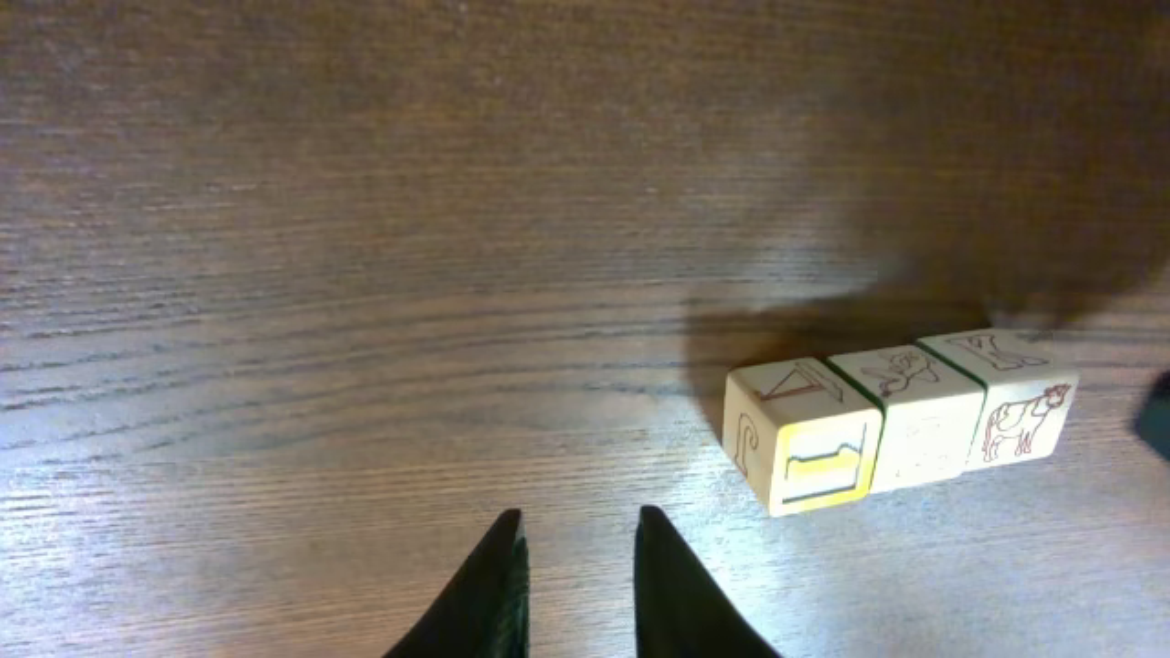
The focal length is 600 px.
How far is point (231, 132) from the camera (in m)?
0.125
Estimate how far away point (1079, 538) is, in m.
0.247
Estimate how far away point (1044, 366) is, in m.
0.166
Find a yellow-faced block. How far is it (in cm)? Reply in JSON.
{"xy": [801, 423], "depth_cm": 14.9}
